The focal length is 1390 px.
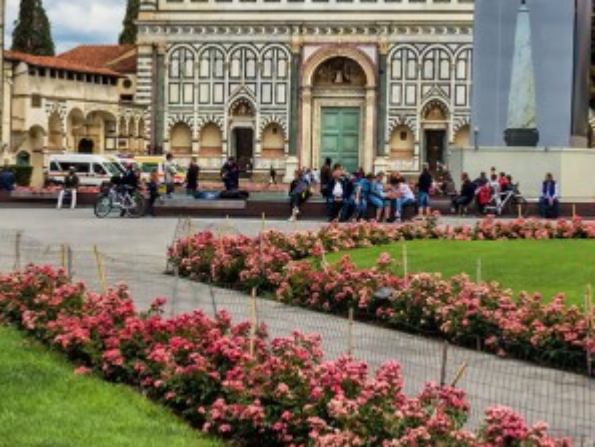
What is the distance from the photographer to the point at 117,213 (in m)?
37.8

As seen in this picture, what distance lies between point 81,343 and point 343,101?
6565 centimetres

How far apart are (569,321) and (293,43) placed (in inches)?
2538

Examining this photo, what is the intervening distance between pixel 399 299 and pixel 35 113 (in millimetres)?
67654

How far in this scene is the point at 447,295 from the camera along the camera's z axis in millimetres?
15526

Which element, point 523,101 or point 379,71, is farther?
point 379,71

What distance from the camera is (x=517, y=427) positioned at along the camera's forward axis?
8097 mm

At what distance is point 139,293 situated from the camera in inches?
735

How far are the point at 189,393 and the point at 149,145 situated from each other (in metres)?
70.3

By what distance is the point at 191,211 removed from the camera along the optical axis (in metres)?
39.5

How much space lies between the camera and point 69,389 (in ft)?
36.2

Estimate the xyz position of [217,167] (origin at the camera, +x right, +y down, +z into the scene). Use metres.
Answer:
(-4.34, -3.09, 77.39)

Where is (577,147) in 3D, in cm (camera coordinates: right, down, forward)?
(890, -242, 4353)

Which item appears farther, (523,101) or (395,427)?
(523,101)

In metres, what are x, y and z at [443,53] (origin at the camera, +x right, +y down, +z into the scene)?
(7.92, -9.29, 75.15)

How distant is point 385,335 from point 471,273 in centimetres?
505

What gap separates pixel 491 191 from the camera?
1544 inches

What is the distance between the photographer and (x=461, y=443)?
825cm

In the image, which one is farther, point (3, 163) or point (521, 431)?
point (3, 163)

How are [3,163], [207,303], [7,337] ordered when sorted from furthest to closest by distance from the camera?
[3,163], [207,303], [7,337]

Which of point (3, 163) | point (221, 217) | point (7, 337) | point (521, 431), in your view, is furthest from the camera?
point (3, 163)

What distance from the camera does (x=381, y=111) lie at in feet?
250

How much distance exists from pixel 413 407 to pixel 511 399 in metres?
3.48
